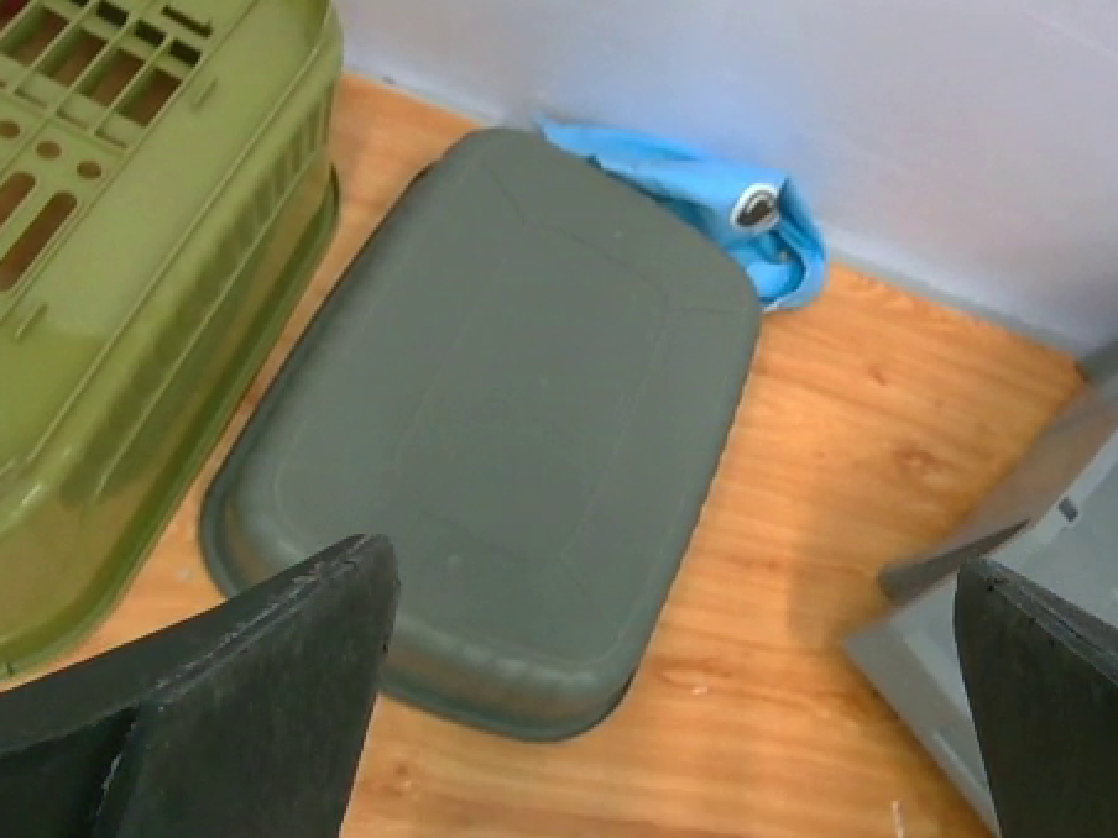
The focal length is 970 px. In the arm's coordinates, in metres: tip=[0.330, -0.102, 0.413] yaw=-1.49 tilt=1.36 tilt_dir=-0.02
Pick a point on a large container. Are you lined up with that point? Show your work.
Large container: at (107, 55)
Spot straight below the gripper: (333, 812)
Offset right in the picture ≈ -0.162 m
Offset up in the picture ≈ 0.276 m
Picture right, in the arm's axes = (cos(yaw), sin(yaw)) = (cos(-1.49), sin(-1.49)) = (0.081, -0.997)
Picture up, in the arm's axes = (-sin(yaw), cos(yaw)) = (0.997, 0.081)
Move = offset right × picture right + offset up × picture up = -0.162 × (0.081, -0.997) + 0.276 × (0.997, 0.081) = (0.262, 0.184) m
Target = tip + move = (0.330, -0.102) + (0.262, 0.184) = (0.592, 0.082) m
Distance to move = √(0.262² + 0.184²) = 0.320 m
Lined up (within 0.02 m)? 0.320 ≥ 0.02, so no
